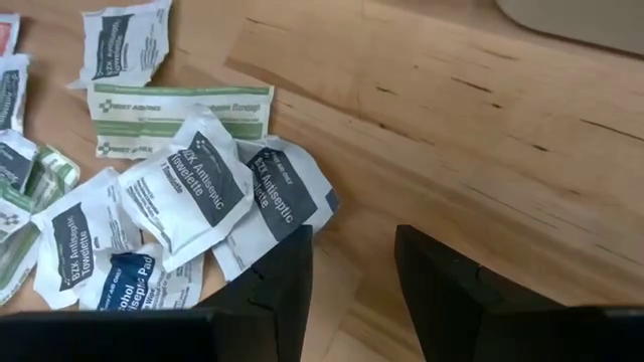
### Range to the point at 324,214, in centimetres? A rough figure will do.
11 cm

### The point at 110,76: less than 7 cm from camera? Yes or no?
No

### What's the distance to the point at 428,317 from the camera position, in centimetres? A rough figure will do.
8 cm

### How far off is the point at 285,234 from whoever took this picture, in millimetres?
117 mm

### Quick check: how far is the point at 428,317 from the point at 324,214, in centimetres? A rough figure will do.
5 cm

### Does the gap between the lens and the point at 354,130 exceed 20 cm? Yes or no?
No

